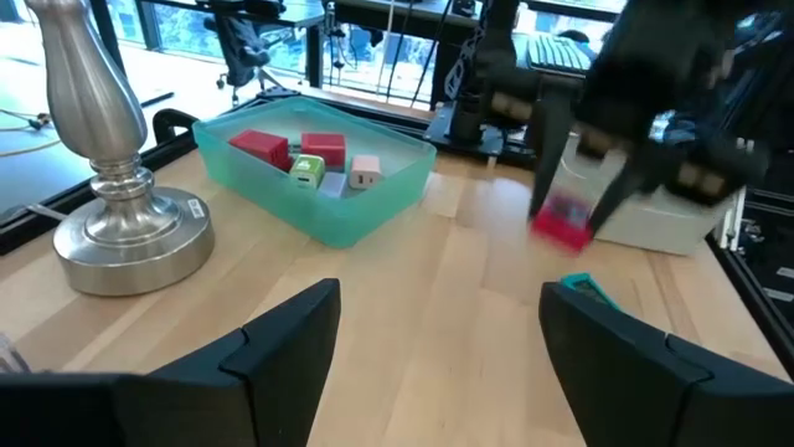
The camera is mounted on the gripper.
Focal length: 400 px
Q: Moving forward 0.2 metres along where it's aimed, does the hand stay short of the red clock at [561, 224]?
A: no
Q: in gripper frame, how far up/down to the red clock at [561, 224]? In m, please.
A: 0.027 down
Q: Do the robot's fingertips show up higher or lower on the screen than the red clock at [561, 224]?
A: lower
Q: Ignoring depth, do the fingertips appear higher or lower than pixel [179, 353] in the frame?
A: higher
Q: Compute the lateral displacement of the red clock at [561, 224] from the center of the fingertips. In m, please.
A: 0.089 to the right
